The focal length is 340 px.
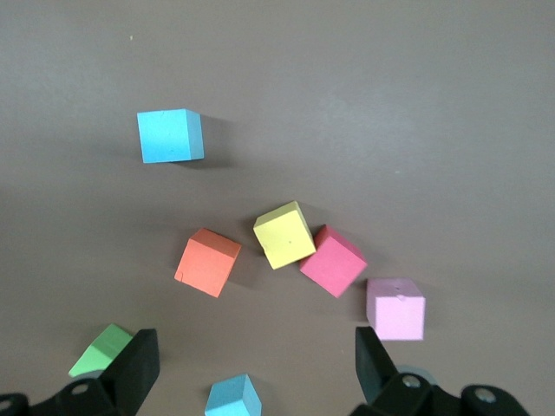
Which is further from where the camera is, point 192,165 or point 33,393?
point 33,393

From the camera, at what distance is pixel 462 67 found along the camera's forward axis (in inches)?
16.42

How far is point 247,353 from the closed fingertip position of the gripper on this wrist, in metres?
0.383

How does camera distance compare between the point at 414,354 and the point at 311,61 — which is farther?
the point at 414,354

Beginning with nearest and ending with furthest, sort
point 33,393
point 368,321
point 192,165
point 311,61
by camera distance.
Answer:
1. point 311,61
2. point 192,165
3. point 368,321
4. point 33,393

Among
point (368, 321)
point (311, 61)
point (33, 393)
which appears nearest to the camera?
point (311, 61)

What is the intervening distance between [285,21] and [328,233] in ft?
0.889

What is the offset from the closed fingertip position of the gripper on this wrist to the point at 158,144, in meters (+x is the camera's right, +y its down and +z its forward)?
(-0.132, -0.137, 0.232)

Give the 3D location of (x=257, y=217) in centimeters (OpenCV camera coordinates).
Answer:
(-3.0, 1.2, 46.7)

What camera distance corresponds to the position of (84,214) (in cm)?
48.0

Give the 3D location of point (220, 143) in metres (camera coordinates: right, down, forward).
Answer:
(-0.079, -0.089, 0.451)

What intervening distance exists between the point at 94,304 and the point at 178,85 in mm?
349

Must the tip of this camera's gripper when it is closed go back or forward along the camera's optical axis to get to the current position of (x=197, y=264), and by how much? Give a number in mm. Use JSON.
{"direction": "forward", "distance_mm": 259}

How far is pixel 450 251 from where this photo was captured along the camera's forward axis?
18.25 inches

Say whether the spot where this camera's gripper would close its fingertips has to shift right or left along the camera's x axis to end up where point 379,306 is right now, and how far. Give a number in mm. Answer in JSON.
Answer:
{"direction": "right", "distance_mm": 136}

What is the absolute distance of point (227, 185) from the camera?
46.2 centimetres

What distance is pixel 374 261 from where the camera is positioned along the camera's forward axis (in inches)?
18.56

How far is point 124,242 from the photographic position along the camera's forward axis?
48.5 cm

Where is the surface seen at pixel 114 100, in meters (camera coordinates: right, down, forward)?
(-0.222, -0.146, 0.447)

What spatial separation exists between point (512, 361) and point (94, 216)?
2.126 ft

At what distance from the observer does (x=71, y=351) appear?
0.524 meters

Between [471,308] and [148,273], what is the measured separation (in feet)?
1.544

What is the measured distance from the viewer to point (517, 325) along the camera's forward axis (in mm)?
479

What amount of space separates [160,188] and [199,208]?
2.35 inches

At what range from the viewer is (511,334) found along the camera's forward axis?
483 millimetres

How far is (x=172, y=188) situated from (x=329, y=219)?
8.74 inches

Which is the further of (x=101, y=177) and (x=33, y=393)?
(x=33, y=393)
